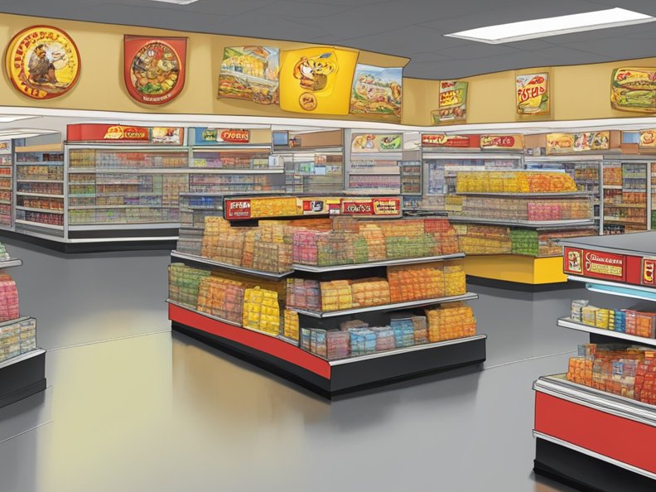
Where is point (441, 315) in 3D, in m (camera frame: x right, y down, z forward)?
(0.97, 0.60, 6.57)

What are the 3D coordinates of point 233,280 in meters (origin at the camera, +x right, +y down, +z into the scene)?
(-0.92, 0.33, 7.36)

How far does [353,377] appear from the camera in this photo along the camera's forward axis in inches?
232

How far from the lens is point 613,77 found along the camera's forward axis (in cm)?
1347

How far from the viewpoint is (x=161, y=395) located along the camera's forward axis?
18.9ft

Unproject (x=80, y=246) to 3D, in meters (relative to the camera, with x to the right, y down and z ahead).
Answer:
(-4.60, 0.01, 14.10)

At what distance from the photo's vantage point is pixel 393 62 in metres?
13.8

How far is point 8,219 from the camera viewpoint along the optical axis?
57.3 feet

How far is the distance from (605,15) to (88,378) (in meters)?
7.84

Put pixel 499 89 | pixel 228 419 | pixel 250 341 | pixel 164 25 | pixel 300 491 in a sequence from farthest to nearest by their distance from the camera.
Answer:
pixel 499 89
pixel 164 25
pixel 250 341
pixel 228 419
pixel 300 491

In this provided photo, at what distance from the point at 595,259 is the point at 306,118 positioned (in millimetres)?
9336

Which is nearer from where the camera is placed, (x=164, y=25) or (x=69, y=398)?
(x=69, y=398)

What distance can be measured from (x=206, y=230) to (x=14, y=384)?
2.66m

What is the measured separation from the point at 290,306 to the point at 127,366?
5.17ft

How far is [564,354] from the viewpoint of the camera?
7275mm

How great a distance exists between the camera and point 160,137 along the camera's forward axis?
47.2 ft

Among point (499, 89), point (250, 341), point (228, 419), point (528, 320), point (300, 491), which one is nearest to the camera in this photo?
point (300, 491)

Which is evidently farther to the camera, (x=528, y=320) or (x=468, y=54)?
(x=468, y=54)

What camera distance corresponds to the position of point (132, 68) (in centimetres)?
1136

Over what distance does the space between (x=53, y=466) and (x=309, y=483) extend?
1480 millimetres

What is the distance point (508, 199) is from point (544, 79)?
4454 mm

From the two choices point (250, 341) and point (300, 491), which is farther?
point (250, 341)

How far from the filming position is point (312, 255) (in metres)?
6.21
